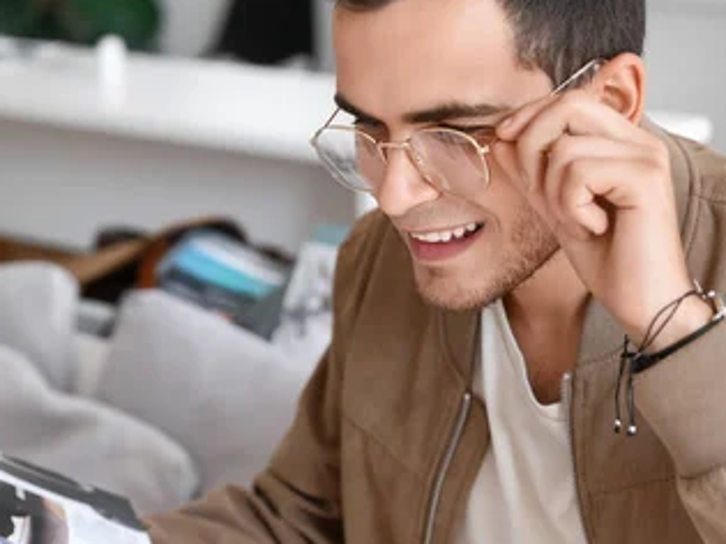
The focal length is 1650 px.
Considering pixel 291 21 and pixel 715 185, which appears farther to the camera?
pixel 291 21

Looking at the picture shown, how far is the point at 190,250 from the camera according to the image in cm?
245

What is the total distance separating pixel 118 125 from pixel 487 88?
2.03 meters

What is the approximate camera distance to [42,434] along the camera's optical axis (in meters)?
2.17

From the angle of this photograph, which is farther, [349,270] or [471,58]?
[349,270]

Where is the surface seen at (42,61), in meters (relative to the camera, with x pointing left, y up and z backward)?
(0.73, 0.48, -3.76)

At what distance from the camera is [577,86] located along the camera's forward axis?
1.18 m

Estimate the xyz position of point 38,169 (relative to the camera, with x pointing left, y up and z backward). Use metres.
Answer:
(0.73, 0.23, -3.71)

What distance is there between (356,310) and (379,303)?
0.03 metres

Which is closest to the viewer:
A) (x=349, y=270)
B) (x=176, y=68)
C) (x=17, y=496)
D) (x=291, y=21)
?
(x=17, y=496)

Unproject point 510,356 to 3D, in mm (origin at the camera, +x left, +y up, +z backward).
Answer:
(-119, -68, -1328)

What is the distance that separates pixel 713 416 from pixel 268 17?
153 inches

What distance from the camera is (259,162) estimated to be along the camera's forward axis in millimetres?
3221

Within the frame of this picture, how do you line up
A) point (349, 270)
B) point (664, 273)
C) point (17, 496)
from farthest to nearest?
1. point (349, 270)
2. point (17, 496)
3. point (664, 273)

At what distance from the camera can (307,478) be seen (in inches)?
58.5

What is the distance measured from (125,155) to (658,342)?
2.64m

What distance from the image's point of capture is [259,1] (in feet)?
15.5

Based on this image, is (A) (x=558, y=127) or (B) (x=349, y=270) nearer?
(A) (x=558, y=127)

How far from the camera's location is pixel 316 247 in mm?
2287

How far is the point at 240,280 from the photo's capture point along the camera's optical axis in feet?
7.98

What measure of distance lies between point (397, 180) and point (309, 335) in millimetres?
1110

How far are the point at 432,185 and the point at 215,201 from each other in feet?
7.34

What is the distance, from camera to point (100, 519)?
126cm
